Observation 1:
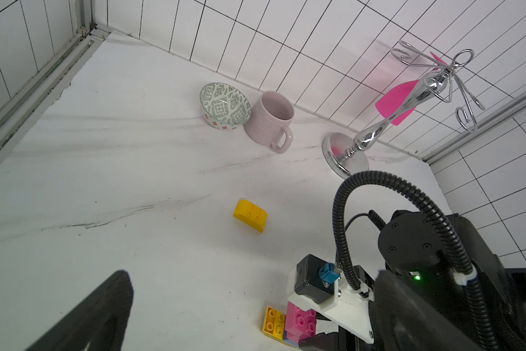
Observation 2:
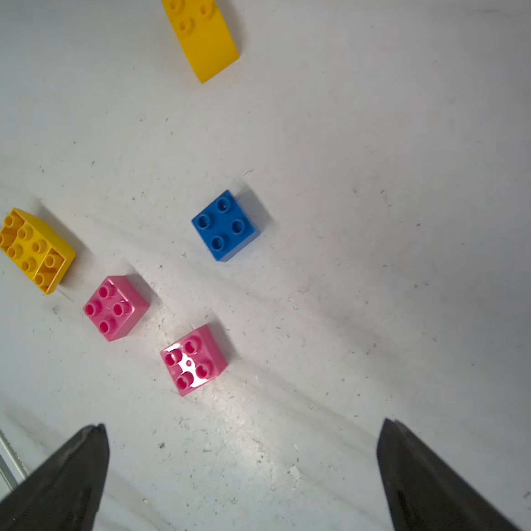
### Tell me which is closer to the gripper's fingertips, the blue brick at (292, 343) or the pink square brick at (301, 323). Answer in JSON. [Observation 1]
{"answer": "pink square brick"}

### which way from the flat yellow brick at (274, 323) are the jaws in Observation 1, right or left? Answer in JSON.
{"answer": "left"}

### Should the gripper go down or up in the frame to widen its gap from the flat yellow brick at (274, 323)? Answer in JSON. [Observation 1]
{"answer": "up"}

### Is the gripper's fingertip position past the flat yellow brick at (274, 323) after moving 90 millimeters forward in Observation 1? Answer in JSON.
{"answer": false}

